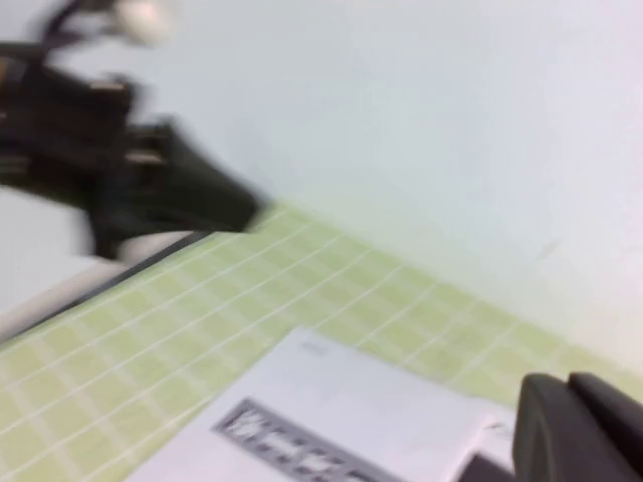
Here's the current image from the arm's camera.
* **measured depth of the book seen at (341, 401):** 20 in
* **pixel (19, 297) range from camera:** 26 in
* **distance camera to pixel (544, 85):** 19 in
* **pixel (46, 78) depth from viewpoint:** 11 in
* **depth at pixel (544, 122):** 19 in
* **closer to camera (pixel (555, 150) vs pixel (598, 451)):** pixel (598, 451)
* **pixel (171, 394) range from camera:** 21 in
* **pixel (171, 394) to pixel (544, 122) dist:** 15 in
